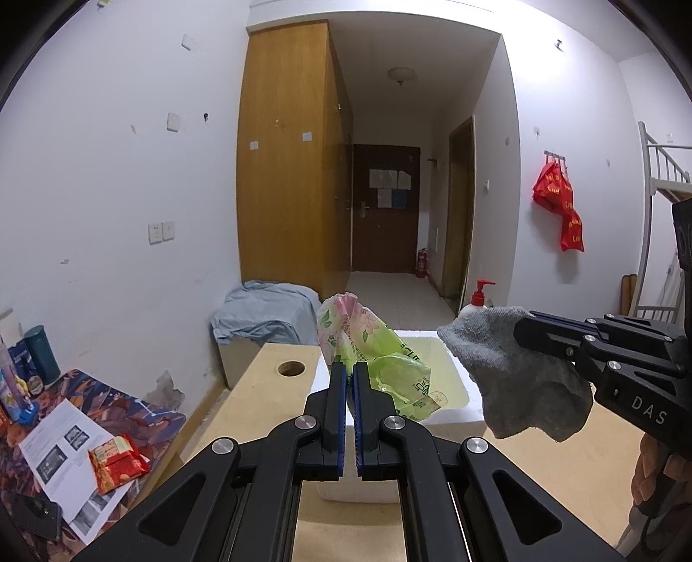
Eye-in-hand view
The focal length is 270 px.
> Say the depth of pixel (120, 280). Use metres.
0.722
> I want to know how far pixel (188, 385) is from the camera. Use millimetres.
1165
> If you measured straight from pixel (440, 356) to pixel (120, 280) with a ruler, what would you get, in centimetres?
105.5
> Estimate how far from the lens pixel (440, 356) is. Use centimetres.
33.7
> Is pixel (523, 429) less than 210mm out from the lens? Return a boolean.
true
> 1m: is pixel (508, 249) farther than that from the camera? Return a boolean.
true
